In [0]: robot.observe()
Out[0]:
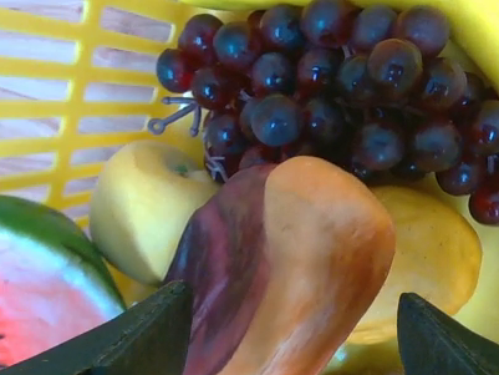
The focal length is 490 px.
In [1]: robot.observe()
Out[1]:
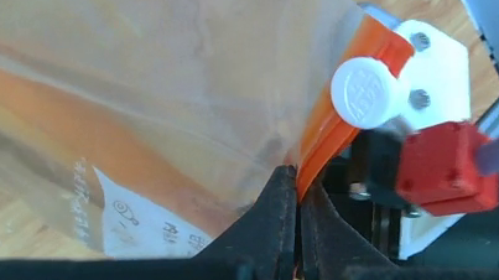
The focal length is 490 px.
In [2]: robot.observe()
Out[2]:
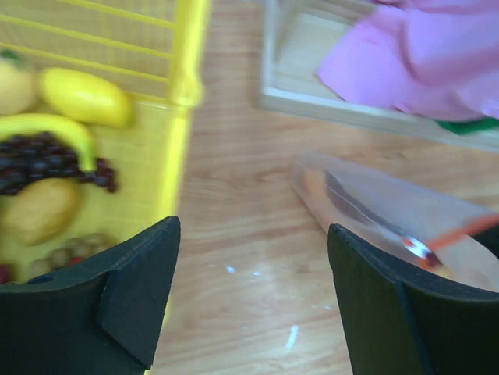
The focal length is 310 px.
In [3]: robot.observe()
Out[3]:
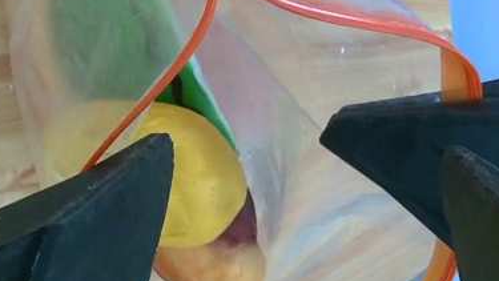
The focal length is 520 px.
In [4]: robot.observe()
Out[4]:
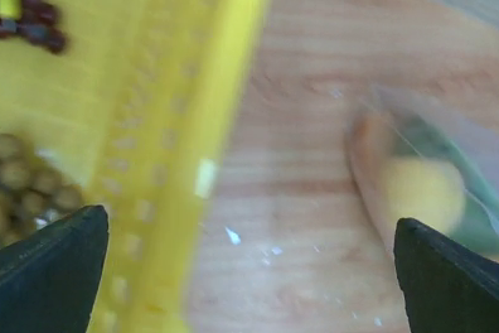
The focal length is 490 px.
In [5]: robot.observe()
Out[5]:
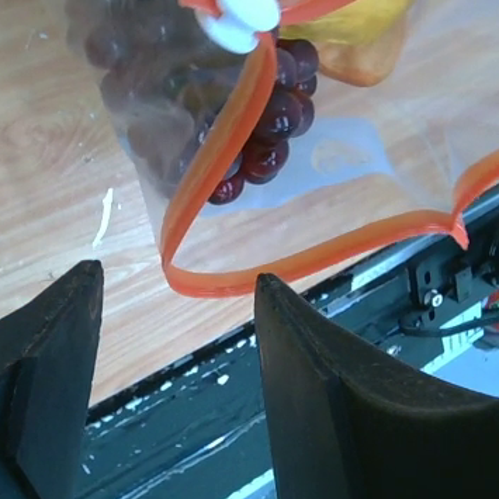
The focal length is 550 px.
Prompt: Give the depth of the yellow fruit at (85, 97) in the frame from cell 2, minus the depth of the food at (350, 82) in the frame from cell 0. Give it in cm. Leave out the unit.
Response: 23.9

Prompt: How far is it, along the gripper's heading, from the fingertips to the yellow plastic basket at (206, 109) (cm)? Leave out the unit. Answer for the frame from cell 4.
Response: 4.6

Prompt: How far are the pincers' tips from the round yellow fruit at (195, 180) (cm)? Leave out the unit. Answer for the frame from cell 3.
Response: 9.0

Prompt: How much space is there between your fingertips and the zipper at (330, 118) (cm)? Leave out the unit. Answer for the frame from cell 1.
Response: 3.1

